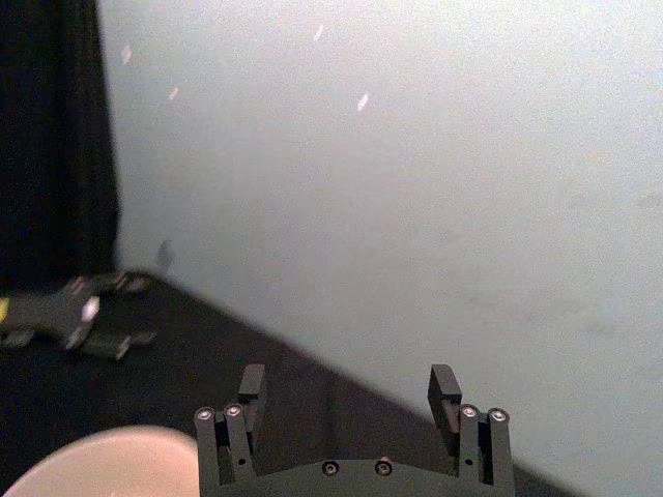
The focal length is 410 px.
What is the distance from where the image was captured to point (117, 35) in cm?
84.5

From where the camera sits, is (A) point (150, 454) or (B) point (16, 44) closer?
(A) point (150, 454)

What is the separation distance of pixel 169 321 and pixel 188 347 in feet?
0.328

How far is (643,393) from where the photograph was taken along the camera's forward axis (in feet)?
1.157

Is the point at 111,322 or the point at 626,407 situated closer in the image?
the point at 626,407

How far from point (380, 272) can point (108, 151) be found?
2.452ft

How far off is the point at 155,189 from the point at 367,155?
1.746 feet

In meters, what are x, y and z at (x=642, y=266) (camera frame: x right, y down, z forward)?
(0.262, 0.015, 0.338)

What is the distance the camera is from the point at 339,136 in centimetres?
52.1

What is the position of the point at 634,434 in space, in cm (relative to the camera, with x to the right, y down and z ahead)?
(27.3, 16.6, 36.2)

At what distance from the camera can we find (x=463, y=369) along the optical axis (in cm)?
46.0

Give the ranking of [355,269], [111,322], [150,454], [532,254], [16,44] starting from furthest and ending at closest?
[16,44], [111,322], [355,269], [532,254], [150,454]

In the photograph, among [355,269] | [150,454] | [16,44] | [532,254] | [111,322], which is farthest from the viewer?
[16,44]

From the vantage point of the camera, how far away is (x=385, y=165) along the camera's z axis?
48.3 cm

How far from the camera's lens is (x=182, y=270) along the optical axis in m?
0.823

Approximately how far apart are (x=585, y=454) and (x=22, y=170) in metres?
1.082

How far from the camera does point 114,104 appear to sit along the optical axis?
0.900 metres

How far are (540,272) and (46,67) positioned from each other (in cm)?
101.2

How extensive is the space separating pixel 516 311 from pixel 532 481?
0.167 meters

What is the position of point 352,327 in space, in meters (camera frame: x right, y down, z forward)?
(0.031, 0.107, 0.555)

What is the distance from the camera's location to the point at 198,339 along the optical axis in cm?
62.4

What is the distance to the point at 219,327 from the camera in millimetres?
666

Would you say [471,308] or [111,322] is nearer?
[471,308]
